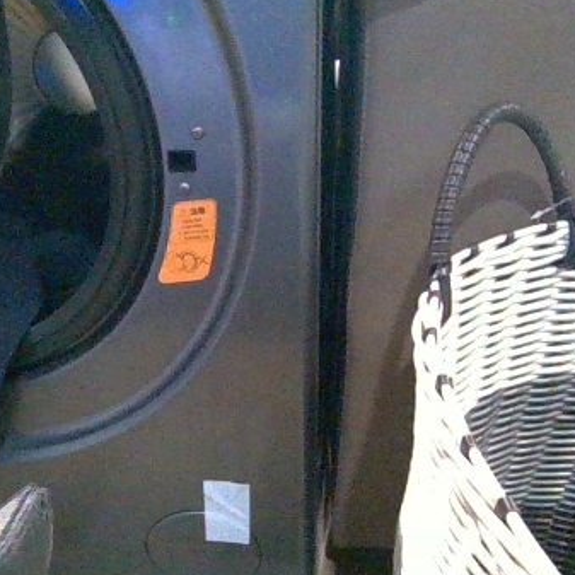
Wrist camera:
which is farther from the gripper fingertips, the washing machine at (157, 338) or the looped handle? washing machine
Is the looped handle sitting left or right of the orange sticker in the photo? right
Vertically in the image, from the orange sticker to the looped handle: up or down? up
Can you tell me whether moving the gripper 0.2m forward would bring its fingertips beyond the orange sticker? No.
